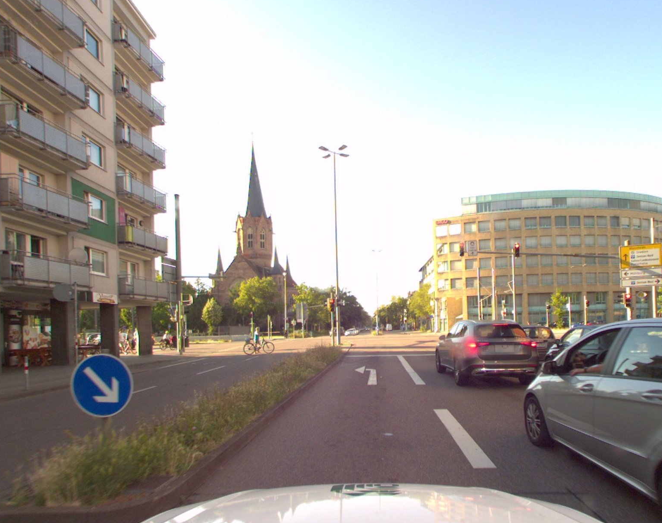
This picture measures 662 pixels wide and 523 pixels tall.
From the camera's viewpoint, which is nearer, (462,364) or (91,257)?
(462,364)

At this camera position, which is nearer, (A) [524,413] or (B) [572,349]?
(B) [572,349]

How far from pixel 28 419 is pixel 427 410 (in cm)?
764

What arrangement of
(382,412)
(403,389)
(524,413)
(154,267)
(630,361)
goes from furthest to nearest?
(154,267), (403,389), (382,412), (524,413), (630,361)

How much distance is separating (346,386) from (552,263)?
77.2 meters

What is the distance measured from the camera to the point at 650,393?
2.80 meters

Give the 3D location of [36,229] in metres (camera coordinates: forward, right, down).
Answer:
(19.30, -12.54, -1.20)

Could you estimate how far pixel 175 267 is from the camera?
105 feet

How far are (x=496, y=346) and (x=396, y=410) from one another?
3.54 m

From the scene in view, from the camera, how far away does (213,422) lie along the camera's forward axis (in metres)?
5.49

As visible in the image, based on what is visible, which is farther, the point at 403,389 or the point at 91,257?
the point at 91,257

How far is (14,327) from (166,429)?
67.4 feet

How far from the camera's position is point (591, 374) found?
145 inches

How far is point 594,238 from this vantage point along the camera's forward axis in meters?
75.9

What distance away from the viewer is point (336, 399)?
8.29m

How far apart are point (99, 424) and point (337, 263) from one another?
24439mm

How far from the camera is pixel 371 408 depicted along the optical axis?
23.8 ft

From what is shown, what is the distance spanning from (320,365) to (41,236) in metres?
14.5

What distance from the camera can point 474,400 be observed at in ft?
25.7

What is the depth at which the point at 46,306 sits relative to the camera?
23.0m

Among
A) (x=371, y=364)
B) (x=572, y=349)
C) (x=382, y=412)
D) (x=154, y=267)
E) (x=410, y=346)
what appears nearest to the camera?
(x=572, y=349)

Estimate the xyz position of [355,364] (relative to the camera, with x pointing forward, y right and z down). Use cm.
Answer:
(1573, 100, 397)

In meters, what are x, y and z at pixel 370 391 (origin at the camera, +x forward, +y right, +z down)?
(9.14, 0.94, 2.92)
